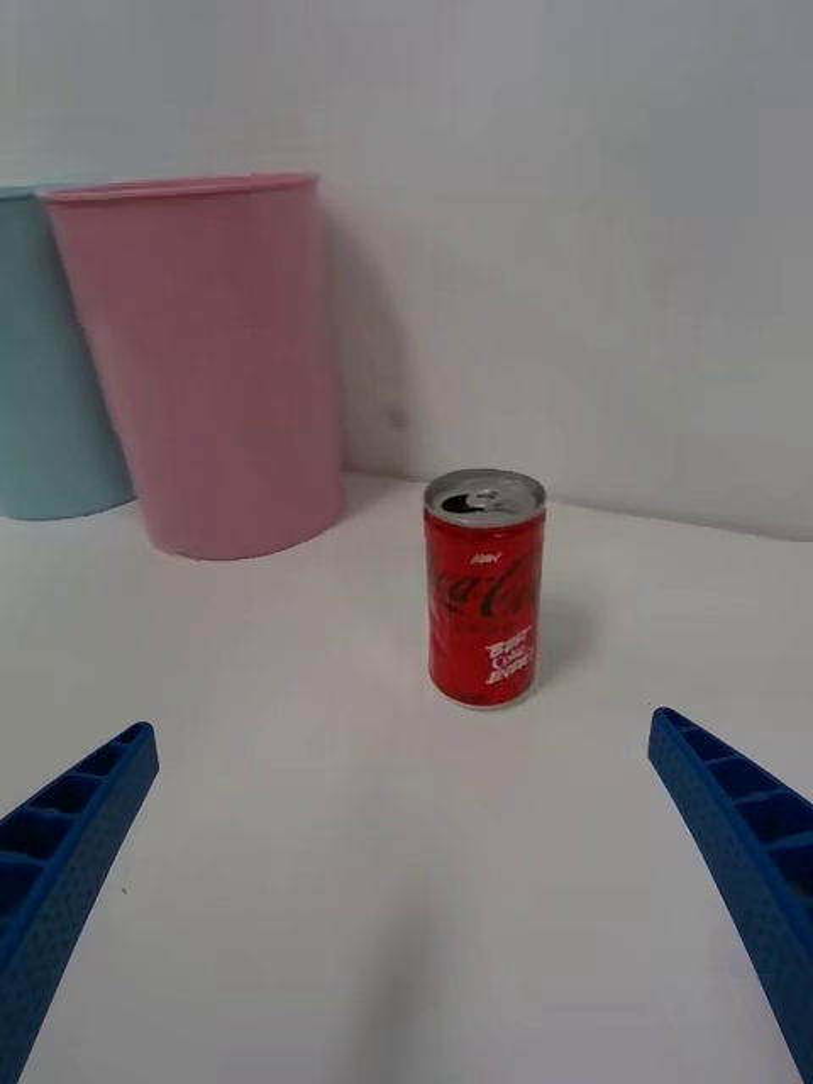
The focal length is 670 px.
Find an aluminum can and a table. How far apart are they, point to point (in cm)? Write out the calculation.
Aluminum can: at (485, 588), depth ≈ 27.8 cm
Table: at (341, 883), depth ≈ 24.2 cm
Difference in the image plane ≈ 12.0 cm
Depth difference = 27.8 − 24.2 = 3.6 cm
Straight-line distance = √(difference in the image plane² + depth difference²) = √(12.0² + 3.6²) = 12.5 cm
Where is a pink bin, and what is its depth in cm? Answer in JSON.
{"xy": [214, 363], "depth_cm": 37.9}
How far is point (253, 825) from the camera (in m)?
0.265
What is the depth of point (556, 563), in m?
0.418
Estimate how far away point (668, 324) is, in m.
0.406
